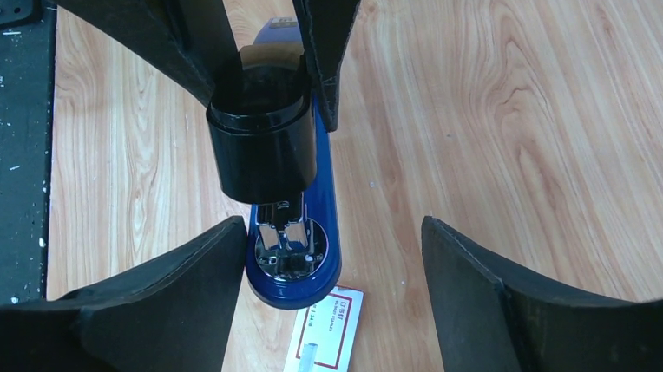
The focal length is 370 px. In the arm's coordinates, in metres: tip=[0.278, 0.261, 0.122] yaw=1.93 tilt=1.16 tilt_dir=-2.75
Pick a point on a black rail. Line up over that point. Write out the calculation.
Black rail: at (10, 166)
Going straight down, the gripper lands at: (319, 225)
Error right in the picture: about -0.270 m
Error up in the picture: about 0.072 m
Picture right, in the arm's axes = (cos(yaw), sin(yaw)) = (cos(1.93), sin(1.93)) = (-0.352, 0.936)
Picture up, in the arm's axes = (-sin(yaw), cos(yaw)) = (-0.936, -0.352)
Move = error right * picture right + error up * picture up = -0.270 * (-0.352, 0.936) + 0.072 * (-0.936, -0.352) = (0.028, -0.278) m
New position = tip + move = (0.278, 0.261) + (0.028, -0.278) = (0.306, -0.017) m
Distance to move = sqrt(0.028^2 + (-0.278)^2) = 0.279 m
Lined up to begin with (within 0.02 m)? 0.279 >= 0.02, so no
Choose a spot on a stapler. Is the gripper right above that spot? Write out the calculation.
Stapler: at (261, 153)
Going straight down, the gripper lands at: (319, 225)
Error right in the picture: about -0.006 m
Error up in the picture: about 0.007 m
Picture right, in the arm's axes = (cos(yaw), sin(yaw)) = (cos(1.93), sin(1.93)) = (-0.352, 0.936)
Picture up, in the arm's axes = (-sin(yaw), cos(yaw)) = (-0.936, -0.352)
Move = error right * picture right + error up * picture up = -0.006 * (-0.352, 0.936) + 0.007 * (-0.936, -0.352) = (-0.004, -0.008) m
New position = tip + move = (0.278, 0.261) + (-0.004, -0.008) = (0.274, 0.253) m
Distance to move = sqrt((-0.004)^2 + (-0.008)^2) = 0.009 m
Lined up (within 0.02 m)? 0.009 < 0.02, so yes
